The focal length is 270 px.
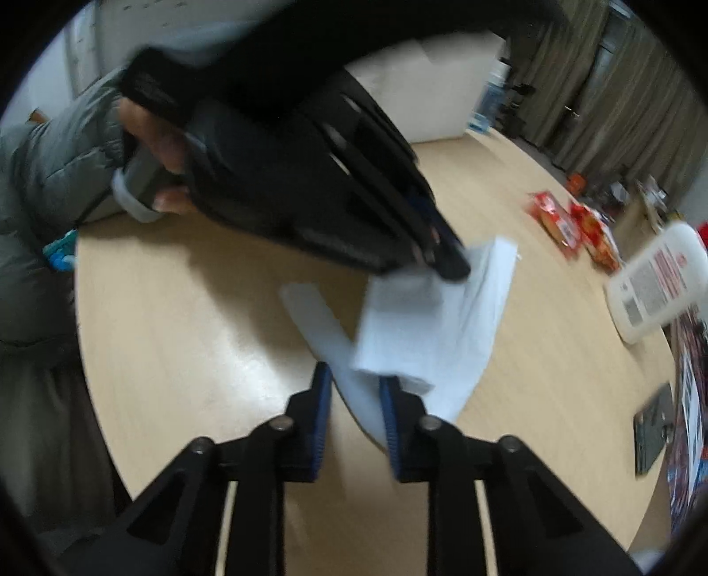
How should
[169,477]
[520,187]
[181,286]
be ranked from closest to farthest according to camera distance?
[169,477] → [181,286] → [520,187]

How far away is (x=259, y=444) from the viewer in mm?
64

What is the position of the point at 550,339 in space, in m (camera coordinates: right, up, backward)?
(0.136, -0.026, -0.151)

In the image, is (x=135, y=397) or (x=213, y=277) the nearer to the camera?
(x=135, y=397)

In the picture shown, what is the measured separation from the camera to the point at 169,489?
45 millimetres

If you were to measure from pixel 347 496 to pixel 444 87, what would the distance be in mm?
286

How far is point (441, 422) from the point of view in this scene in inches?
2.96

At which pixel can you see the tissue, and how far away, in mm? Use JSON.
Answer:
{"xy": [433, 319], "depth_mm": 125}

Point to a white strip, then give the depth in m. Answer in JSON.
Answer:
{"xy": [318, 319], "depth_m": 0.129}

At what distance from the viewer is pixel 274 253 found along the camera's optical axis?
14.5 cm

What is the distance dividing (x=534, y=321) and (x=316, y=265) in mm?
147

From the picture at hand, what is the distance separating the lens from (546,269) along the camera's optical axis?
184mm

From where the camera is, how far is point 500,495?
5.0 cm

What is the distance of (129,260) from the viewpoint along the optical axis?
0.13 meters

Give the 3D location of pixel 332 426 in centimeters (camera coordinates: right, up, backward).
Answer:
(-1.0, -5.4, -10.9)

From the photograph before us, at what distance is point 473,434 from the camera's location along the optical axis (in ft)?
0.38

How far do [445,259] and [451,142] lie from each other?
223mm

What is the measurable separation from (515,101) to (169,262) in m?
2.89

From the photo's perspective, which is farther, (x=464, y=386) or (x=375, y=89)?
(x=375, y=89)
